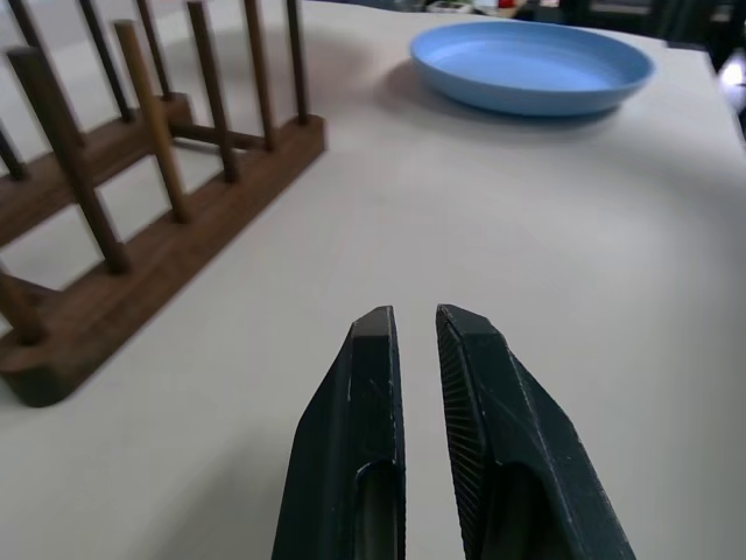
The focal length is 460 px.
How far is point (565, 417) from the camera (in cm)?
6.8
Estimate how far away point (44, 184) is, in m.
0.24
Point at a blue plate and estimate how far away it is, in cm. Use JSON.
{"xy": [571, 69], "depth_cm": 42.5}
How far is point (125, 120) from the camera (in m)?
0.29
